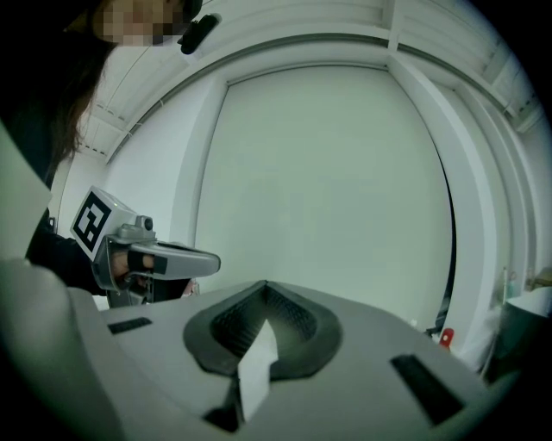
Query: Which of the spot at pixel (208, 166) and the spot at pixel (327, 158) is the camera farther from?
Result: The spot at pixel (208, 166)
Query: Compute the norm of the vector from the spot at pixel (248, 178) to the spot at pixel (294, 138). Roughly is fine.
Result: 339 millimeters
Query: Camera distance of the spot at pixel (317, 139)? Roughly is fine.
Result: 611 millimeters
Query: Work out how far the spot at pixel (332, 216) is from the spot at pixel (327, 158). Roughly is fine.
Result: 293 millimeters
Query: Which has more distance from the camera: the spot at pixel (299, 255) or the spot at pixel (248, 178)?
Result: The spot at pixel (248, 178)
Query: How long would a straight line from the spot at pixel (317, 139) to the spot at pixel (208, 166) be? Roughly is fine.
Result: 676 millimeters
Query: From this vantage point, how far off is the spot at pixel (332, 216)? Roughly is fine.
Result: 553 millimeters
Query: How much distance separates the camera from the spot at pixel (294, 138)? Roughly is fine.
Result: 643 millimeters
